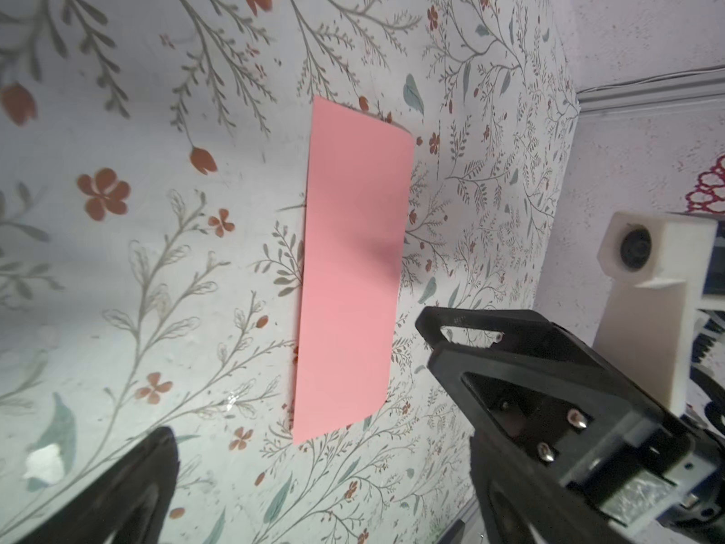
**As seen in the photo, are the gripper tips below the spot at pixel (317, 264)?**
yes

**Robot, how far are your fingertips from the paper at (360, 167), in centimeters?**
roughly 15.7 cm

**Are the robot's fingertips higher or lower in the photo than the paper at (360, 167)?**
lower

